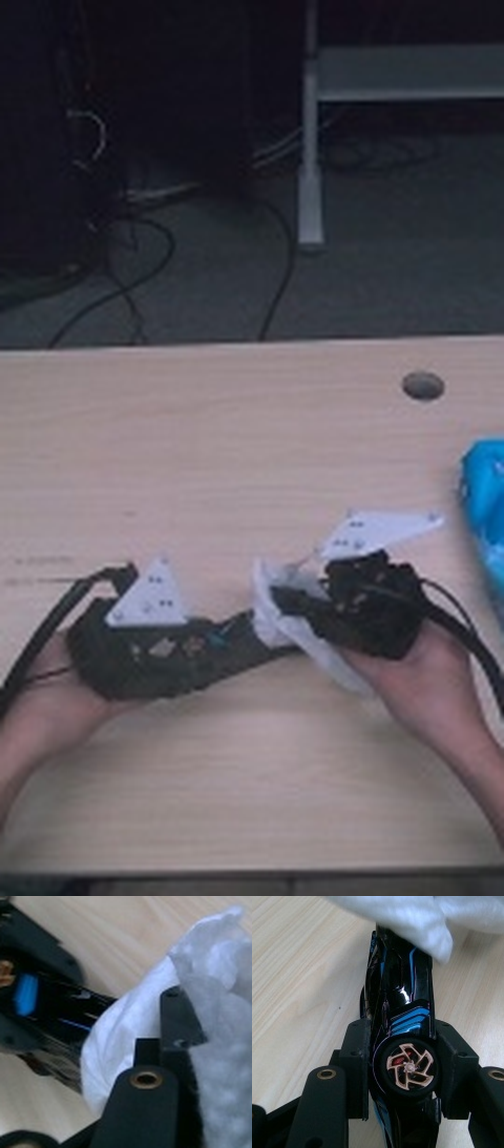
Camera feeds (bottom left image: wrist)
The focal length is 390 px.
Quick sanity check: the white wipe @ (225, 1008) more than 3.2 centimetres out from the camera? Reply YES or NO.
YES.
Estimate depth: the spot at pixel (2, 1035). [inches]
5.5 inches, roughly.
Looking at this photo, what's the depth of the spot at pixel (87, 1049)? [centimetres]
Roughly 11.3 centimetres.
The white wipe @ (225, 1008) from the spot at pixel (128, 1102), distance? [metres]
I'd say 0.030 metres.
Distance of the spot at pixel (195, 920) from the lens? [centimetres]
Approximately 23.7 centimetres.
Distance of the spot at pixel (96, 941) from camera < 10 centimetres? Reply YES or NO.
NO.
